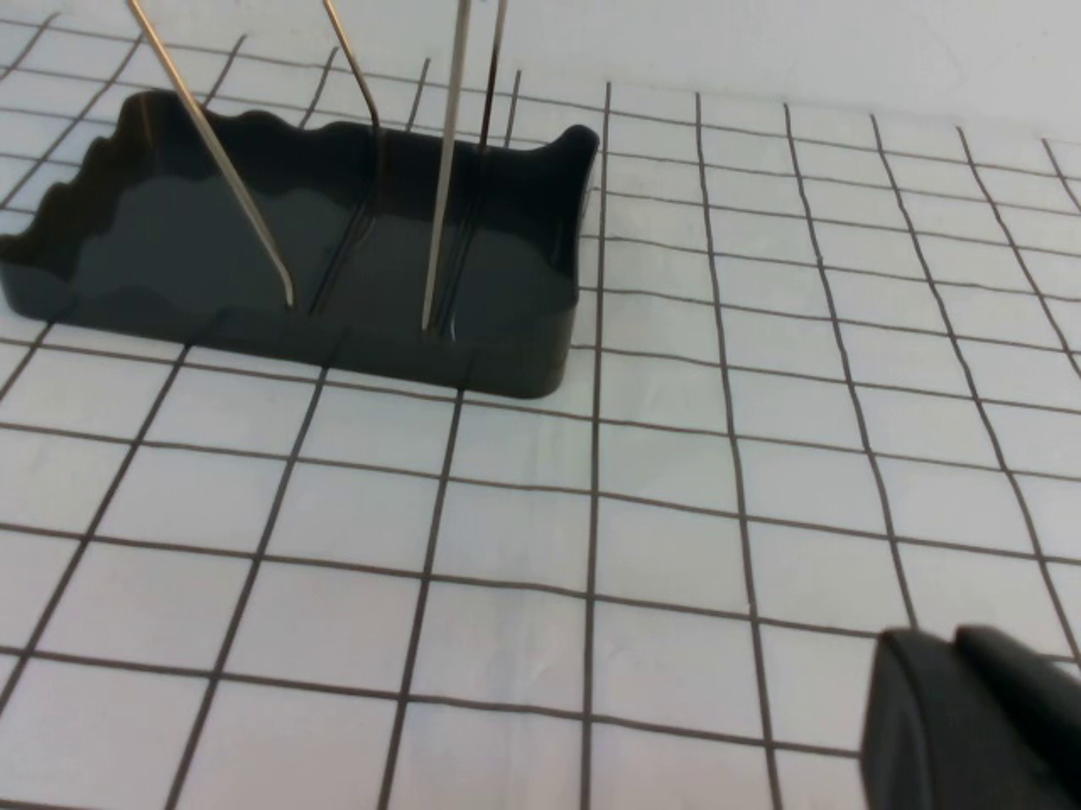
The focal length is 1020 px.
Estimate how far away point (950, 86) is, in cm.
56.4
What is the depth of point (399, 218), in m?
0.444
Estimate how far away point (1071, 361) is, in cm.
42.6
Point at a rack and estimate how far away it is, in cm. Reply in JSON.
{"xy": [507, 348], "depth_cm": 35.2}
